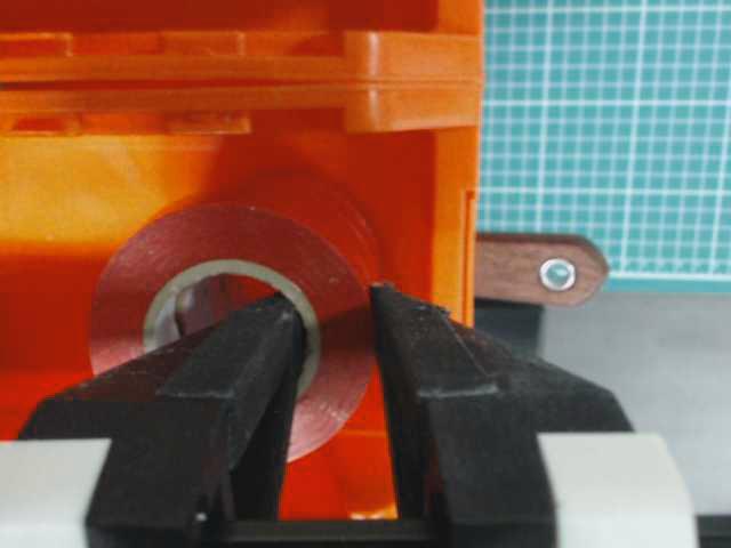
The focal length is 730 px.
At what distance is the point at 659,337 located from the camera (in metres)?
0.46

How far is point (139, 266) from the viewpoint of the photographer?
14.2 centimetres

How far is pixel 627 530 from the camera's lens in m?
0.06

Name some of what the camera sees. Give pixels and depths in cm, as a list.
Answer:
- orange container rack (400, 69): 15.1 cm
- vinyl tape (230, 244): 14.0 cm

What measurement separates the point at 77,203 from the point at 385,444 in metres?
0.12

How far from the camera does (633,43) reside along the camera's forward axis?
39.8 cm

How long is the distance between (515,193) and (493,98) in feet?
0.19

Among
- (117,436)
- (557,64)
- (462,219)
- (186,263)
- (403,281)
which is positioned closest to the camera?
(117,436)

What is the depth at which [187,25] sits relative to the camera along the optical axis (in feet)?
0.73

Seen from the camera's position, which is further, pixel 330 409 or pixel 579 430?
pixel 330 409

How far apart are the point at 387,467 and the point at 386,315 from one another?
0.218 ft

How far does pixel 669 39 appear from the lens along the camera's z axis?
392 mm

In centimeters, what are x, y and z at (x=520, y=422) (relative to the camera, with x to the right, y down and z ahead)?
(2.0, 1.8, 8.6)

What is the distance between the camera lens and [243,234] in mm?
140

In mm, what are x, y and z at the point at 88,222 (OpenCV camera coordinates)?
(-83, -15, 228)

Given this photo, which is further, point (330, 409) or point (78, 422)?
point (330, 409)

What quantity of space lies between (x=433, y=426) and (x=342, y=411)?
68 millimetres

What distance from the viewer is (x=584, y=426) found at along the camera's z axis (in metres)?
0.08
